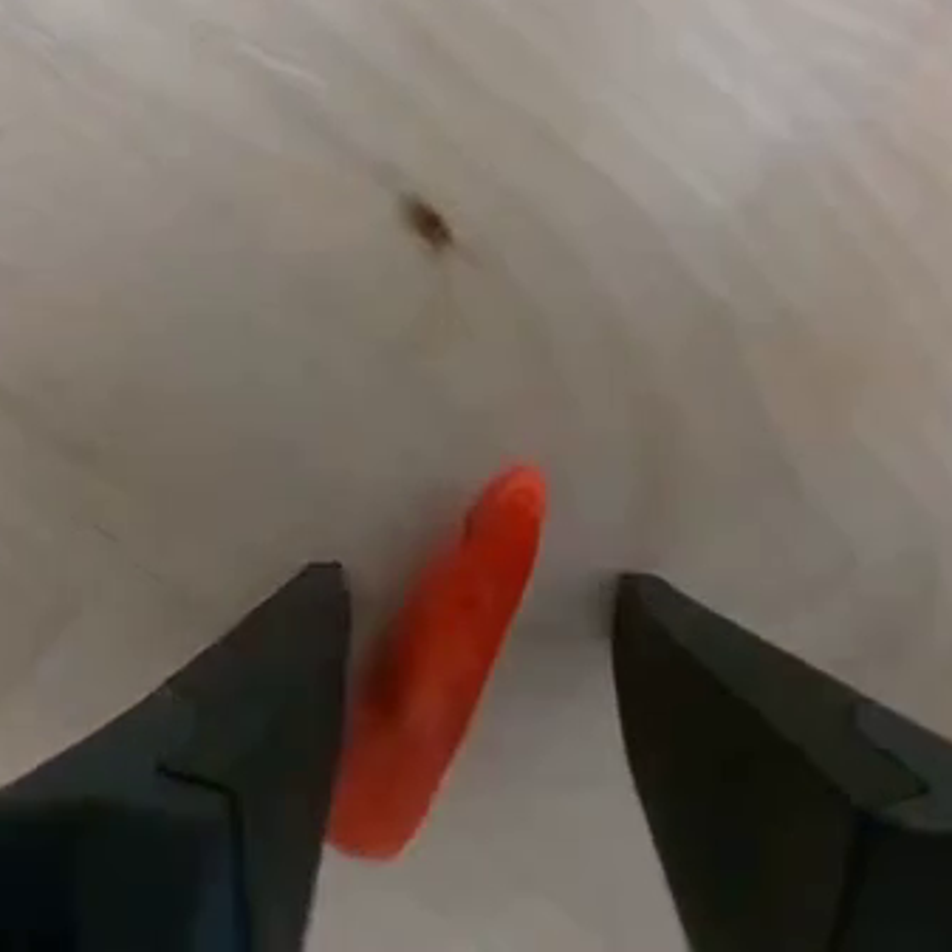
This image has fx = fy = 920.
I need the width of the orange stick.
0.5 inches
How far is the orange stick from me, looking through this camera?
4.1 inches
